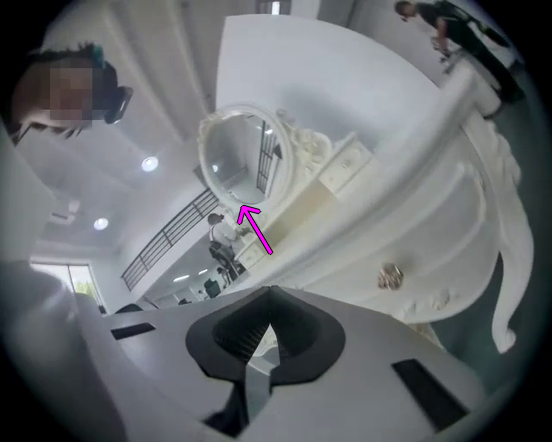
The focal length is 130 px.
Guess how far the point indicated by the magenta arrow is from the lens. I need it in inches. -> 28.5 inches.
